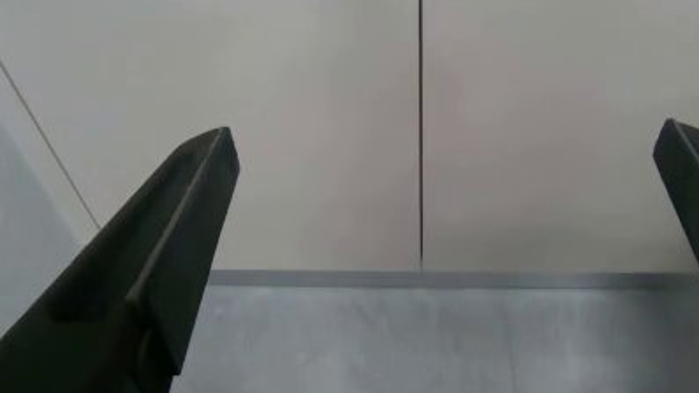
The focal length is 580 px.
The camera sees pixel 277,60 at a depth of 47.7 cm.
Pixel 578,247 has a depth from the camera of 63.2 cm.
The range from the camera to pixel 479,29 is 43.9 cm.
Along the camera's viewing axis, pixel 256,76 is 49.1 cm out.
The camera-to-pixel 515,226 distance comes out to 61.0 cm.
